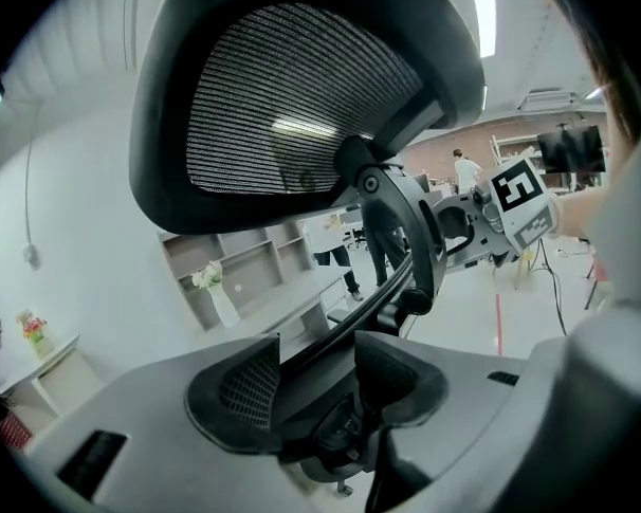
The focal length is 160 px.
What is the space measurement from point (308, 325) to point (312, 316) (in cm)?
16.9

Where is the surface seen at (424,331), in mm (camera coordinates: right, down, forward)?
(891, 641, 1150)

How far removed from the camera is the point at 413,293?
162mm

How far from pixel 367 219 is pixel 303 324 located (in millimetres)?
1147

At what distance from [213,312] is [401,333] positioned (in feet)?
3.398

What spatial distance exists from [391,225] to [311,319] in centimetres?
109.0

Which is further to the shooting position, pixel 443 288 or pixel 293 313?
pixel 443 288

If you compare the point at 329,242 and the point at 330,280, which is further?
the point at 329,242

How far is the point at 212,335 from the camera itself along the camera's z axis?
0.702 m

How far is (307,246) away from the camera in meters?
1.300

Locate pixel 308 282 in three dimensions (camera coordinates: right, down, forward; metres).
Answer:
(-0.083, 0.180, 1.074)

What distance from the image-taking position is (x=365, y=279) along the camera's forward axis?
2319mm

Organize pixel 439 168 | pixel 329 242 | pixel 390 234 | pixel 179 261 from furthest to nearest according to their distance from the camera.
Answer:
pixel 439 168 → pixel 329 242 → pixel 390 234 → pixel 179 261

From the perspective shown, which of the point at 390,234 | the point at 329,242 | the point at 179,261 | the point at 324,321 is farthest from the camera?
the point at 329,242

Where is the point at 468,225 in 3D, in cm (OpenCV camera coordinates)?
(23.2, -4.9, 19.7)

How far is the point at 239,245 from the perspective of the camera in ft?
3.175

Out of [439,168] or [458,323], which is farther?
[439,168]

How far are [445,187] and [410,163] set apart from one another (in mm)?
3420

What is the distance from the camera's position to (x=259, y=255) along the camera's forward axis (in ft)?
3.579

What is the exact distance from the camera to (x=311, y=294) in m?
0.897

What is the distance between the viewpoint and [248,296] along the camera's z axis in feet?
3.421

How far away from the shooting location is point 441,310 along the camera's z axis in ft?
4.212

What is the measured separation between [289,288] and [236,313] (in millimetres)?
384
